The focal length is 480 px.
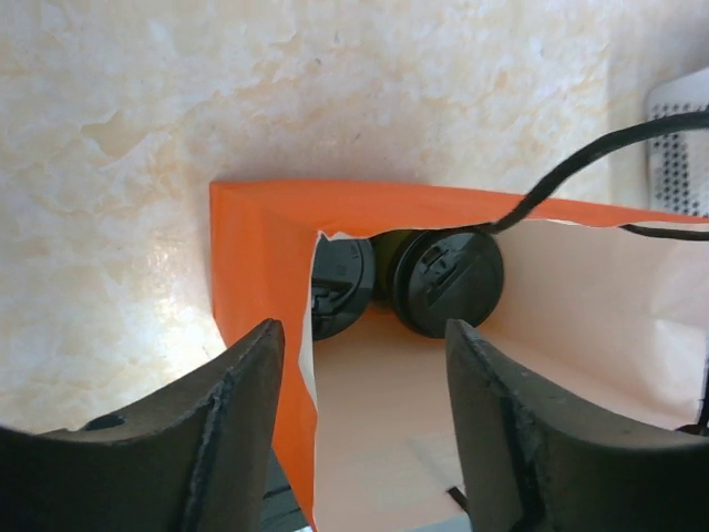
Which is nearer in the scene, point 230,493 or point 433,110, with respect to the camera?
point 230,493

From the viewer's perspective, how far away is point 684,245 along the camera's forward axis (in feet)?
0.782

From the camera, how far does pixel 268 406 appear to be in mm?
123

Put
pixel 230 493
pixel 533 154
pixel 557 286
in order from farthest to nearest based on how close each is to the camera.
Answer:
1. pixel 533 154
2. pixel 557 286
3. pixel 230 493

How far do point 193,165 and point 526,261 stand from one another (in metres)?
0.260

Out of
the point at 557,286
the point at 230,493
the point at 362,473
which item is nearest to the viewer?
the point at 230,493

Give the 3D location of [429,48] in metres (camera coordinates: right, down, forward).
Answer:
(0.067, -0.196, 0.429)

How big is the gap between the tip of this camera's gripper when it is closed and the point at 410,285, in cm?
17.7

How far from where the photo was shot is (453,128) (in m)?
0.457

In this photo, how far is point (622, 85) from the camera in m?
0.534

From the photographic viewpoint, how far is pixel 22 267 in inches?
13.39

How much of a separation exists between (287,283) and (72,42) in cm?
27.1

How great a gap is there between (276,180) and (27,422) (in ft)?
0.873

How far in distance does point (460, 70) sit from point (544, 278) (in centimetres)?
23.0

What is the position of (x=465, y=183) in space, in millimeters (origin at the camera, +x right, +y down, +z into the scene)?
(112, -83, 478)

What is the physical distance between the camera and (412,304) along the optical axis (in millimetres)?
328

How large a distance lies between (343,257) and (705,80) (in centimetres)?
42.9

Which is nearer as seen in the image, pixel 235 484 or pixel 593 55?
pixel 235 484

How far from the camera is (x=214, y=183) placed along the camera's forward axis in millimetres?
376

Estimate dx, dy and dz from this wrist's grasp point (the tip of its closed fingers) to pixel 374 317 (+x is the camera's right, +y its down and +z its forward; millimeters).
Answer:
(13, 21, 228)

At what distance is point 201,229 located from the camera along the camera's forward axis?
1.262 ft

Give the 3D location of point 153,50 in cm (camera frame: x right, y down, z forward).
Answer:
(-14.4, -15.4, 34.2)

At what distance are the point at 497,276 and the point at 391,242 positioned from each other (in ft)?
0.281

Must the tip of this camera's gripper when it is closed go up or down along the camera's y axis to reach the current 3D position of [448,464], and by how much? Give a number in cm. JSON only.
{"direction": "down", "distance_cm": 6.9}

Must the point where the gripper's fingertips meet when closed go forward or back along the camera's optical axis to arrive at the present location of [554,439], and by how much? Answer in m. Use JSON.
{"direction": "back", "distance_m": 0.087}

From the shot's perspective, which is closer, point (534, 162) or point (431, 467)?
point (431, 467)

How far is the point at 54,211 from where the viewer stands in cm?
34.0
